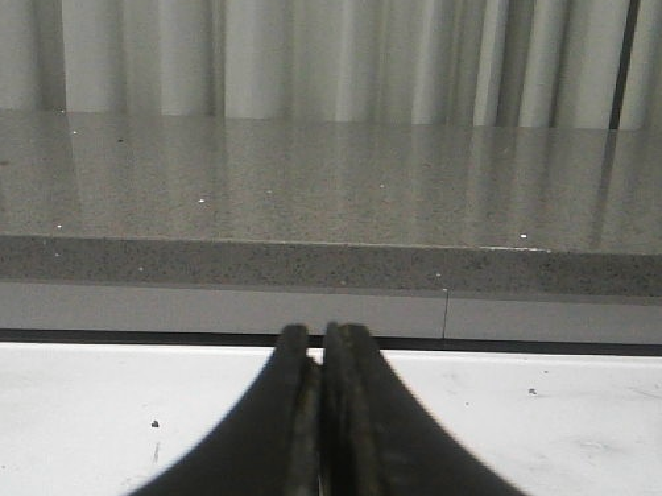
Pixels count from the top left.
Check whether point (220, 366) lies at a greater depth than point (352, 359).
Yes

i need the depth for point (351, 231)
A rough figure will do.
Around 546 millimetres

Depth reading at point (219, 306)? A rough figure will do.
Around 542 millimetres

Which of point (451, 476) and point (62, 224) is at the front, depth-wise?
Point (451, 476)

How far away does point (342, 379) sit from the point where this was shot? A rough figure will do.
Around 94 millimetres

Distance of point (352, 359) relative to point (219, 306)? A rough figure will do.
Around 455 millimetres

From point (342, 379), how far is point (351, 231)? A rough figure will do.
Around 454 millimetres

